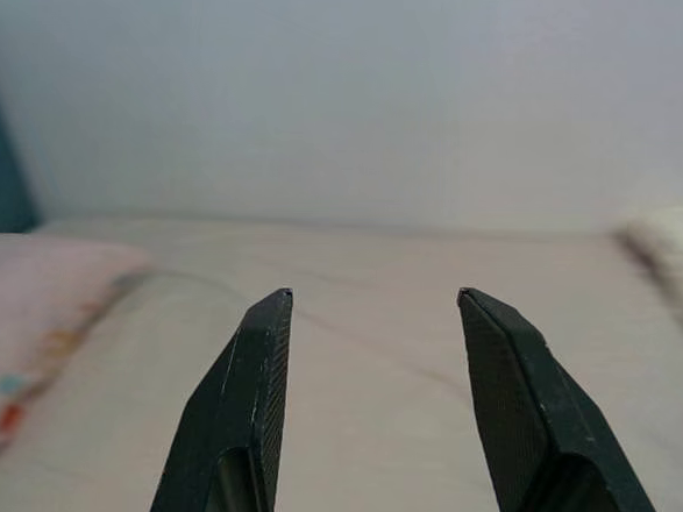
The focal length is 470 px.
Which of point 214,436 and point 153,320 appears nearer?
point 214,436

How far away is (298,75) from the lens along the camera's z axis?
87.5 cm

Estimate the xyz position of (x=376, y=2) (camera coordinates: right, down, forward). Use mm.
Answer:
(61, -441, 809)

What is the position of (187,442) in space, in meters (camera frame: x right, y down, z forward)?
(-0.022, 0.027, 0.067)

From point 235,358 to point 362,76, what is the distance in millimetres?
864

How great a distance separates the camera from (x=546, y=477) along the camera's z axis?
0.229 ft

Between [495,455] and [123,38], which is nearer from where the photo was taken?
[495,455]

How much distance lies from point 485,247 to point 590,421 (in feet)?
2.984

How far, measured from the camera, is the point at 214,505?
0.202 ft

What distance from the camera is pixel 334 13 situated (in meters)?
0.820

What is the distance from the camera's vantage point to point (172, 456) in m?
0.066

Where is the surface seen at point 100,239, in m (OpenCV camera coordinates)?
(-0.514, -0.036, 0.985)

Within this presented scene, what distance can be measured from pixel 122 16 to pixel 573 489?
1017 millimetres

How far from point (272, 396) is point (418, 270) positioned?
31.95 inches

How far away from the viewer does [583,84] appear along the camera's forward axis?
2.766 feet

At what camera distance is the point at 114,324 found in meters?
0.785

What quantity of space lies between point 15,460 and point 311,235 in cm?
61.3

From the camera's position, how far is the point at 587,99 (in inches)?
33.62

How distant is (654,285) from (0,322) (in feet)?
3.348

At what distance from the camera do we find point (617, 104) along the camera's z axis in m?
0.853

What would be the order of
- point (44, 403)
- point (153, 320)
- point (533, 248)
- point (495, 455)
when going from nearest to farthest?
point (495, 455)
point (44, 403)
point (153, 320)
point (533, 248)

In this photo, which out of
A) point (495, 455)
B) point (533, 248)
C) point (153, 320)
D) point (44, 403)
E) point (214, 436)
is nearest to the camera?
point (214, 436)
